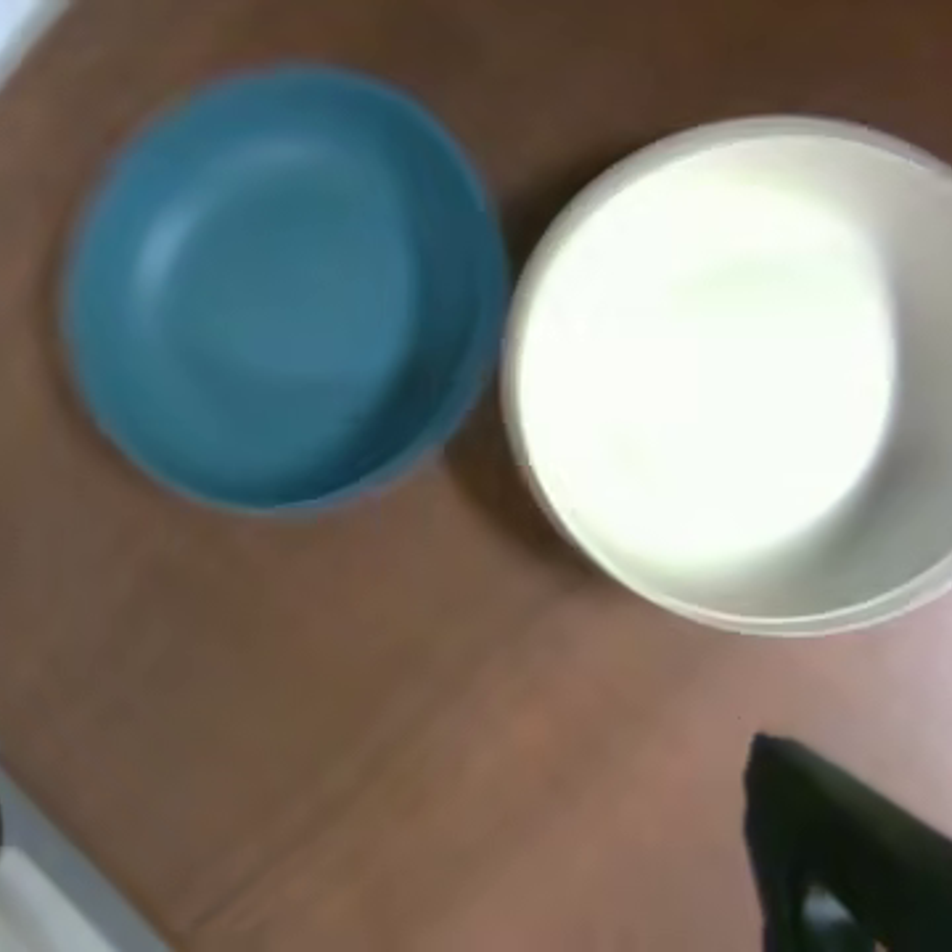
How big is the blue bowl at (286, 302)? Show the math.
Real size: about 21.5 cm
Opposite edges: (97, 418), (471, 168)
Apparent size = sqrt((471 - 97)^2 + (418 - 168)^2) = 450 px
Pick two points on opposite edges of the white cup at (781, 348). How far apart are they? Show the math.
Real size: about 21.2 cm
Opposite edges: (781, 117), (781, 633)
Apparent size = 633 - 117 = 516 px
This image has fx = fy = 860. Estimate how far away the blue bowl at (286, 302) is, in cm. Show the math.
Distance = focal length * real size / apparent size = 860 * 21.5 / 450 = 41.1 cm
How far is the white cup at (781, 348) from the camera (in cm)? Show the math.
Distance = focal length * real size / apparent size = 860 * 21.2 / 516 = 35.3 cm
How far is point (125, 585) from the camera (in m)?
0.446
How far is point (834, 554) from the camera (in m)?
0.377
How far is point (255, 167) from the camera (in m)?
0.436
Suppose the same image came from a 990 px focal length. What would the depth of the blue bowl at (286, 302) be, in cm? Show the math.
Distance = focal length * real size / apparent size = 990 * 21.5 / 450 = 47.3 cm
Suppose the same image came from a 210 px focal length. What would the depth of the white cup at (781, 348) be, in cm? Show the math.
Distance = focal length * real size / apparent size = 210 * 21.2 / 516 = 8.6 cm
